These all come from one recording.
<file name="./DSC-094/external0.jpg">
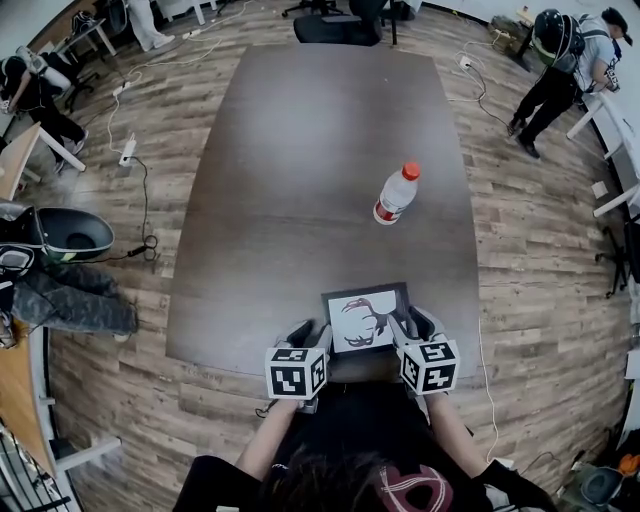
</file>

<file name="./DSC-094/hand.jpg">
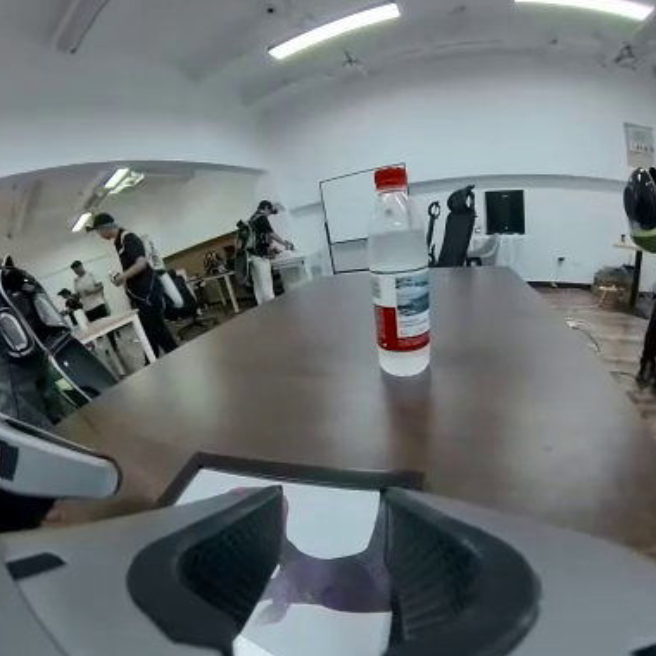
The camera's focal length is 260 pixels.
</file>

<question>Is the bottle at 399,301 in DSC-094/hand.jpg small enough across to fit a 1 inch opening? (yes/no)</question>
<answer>no</answer>
